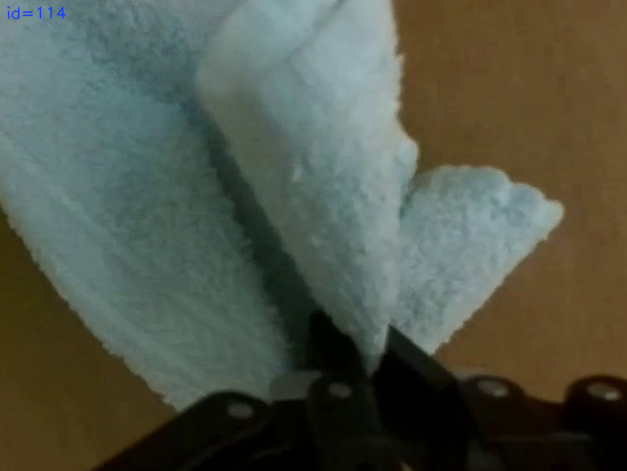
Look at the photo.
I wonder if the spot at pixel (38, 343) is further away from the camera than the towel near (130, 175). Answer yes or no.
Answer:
yes
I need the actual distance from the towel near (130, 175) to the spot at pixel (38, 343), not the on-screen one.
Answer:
7.9 cm
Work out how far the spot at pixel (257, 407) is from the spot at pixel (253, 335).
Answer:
4.6 cm
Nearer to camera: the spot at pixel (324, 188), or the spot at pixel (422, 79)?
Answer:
the spot at pixel (324, 188)
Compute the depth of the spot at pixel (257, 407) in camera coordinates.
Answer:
11.8 cm
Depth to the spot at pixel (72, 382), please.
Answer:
21.0 cm
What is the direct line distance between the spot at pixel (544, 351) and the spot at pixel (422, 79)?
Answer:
8.1 cm
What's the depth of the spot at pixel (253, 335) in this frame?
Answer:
16.4 cm
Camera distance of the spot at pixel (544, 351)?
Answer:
19.3 cm
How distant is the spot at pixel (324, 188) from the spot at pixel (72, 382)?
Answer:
11.2 cm
